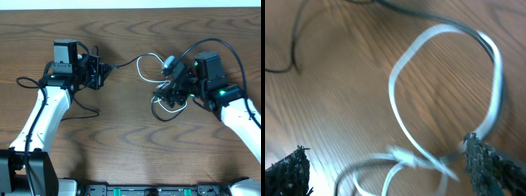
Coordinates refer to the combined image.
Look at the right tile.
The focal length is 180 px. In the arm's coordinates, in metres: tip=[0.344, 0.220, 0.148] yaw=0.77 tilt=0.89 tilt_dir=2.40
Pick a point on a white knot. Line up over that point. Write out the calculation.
White knot: pixel (409, 158)
Spot straight below the gripper: (389, 175)
Error right in the image ≈ 0.027 m
Error up in the image ≈ 0.021 m
Image right, in the arm's axes = (cos(yaw), sin(yaw)) = (cos(0.77), sin(0.77)) = (0.718, 0.696)
Image up, in the arm's axes = (-sin(yaw), cos(yaw)) = (-0.696, 0.718)
Move = error right × image right + error up × image up = 0.027 × (0.718, 0.696) + 0.021 × (-0.696, 0.718) = (0.005, 0.034) m
Goal = tip + move = (0.344, 0.220) + (0.005, 0.034) = (0.349, 0.254) m
Length of the move = √(0.005² + 0.034²) = 0.034 m
Already lined up (within 0.02 m)? 0.034 ≥ 0.02, so no
